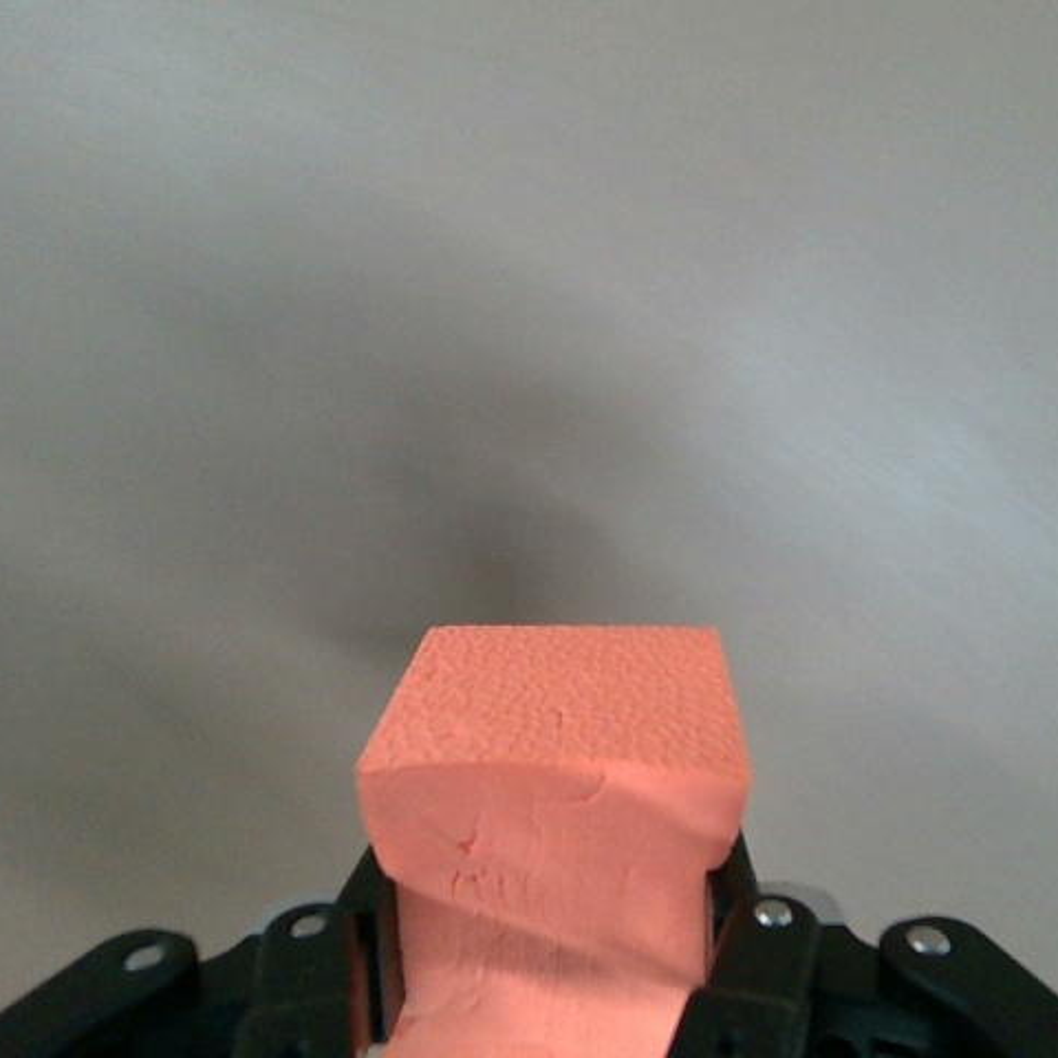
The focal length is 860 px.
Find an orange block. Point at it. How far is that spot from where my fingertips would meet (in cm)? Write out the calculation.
Where the fingertips would meet: at (564, 843), depth ≈ 16.4 cm
Orange block: at (554, 776), depth ≈ 13.7 cm
Ahead = object depth - fingertip depth = 13.7 - 16.4 = -2.7 cm
Right of the fingertips ≈ 0.0 cm
Down from the fingertips ≈ -2.0 cm
Distance = √(ahead² + right² + down²) = √((-2.7)² + 0.0² + (-2.0)²) = 3.4 cm
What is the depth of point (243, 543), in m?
0.299
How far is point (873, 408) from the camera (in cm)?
27.3
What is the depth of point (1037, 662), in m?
0.282
